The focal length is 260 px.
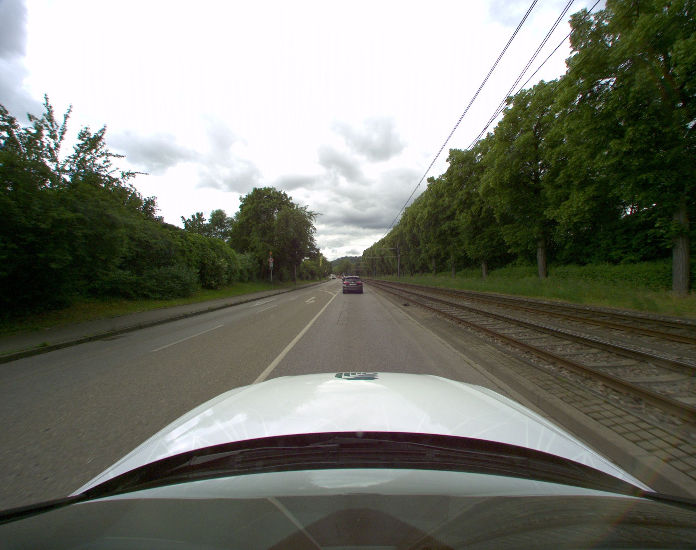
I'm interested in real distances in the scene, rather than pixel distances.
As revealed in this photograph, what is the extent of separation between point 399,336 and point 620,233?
15815 mm

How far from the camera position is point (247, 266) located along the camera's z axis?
101ft

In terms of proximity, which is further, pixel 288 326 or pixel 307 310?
pixel 307 310

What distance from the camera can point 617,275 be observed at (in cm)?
1343

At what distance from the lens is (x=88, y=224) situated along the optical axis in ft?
27.7

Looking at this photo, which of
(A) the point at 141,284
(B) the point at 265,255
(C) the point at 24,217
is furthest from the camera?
(B) the point at 265,255

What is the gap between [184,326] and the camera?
29.4 feet

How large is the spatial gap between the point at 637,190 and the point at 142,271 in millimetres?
24871

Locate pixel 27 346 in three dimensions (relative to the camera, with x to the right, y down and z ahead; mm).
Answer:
(-7914, 1751, 6337)

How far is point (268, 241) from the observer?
3660cm

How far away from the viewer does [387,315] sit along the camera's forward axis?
986cm

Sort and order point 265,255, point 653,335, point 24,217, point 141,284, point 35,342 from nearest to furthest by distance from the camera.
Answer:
1. point 653,335
2. point 35,342
3. point 24,217
4. point 141,284
5. point 265,255

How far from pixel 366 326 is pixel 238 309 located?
8.75 meters

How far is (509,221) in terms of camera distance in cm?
2408

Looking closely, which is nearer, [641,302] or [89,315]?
[641,302]

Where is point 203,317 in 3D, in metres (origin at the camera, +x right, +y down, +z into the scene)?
(-6.49, 1.88, 11.32)

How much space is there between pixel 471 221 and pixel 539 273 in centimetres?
783

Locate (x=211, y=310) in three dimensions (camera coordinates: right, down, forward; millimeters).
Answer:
(-7375, 1930, 13644)

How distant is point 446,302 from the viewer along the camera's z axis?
13.9 m

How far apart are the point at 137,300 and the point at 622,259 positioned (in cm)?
2576

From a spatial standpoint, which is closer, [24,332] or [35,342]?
[35,342]

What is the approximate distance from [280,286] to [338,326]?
33117mm

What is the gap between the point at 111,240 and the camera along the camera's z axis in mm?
9120
